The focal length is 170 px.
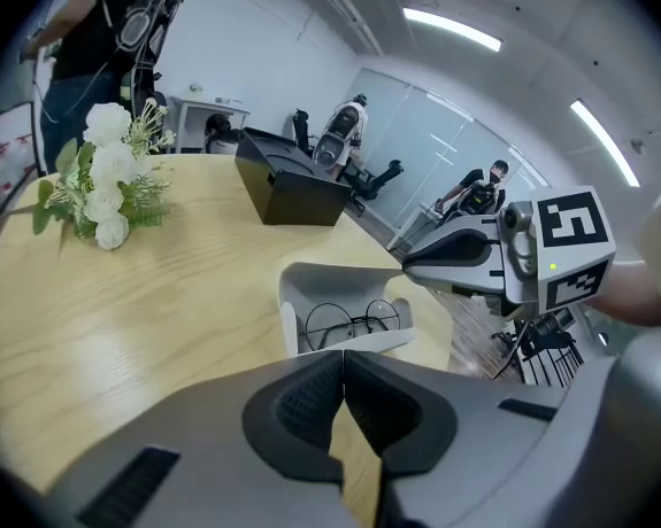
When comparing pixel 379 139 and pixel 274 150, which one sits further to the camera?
pixel 379 139

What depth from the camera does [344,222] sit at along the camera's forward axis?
37.8 cm

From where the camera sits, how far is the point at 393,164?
7.865 feet

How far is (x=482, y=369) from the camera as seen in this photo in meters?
1.479

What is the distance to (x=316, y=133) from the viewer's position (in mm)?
3226

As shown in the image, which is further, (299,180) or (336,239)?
(336,239)

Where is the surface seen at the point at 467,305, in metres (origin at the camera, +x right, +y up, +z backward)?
(2.301, -0.714, -2.407)

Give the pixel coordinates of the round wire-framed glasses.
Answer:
(346, 318)

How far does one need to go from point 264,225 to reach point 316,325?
16.3 cm

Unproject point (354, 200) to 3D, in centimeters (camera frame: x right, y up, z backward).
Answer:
(44.2, 120.0, -313.4)

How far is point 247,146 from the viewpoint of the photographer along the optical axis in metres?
0.285

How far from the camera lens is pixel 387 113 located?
101.00 inches

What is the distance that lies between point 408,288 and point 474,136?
12.029ft

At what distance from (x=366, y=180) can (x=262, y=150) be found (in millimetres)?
3124

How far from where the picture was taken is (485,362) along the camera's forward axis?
1588mm

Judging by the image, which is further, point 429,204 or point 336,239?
point 429,204

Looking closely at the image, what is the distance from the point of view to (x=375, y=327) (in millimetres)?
197

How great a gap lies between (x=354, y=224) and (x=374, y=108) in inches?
148.13
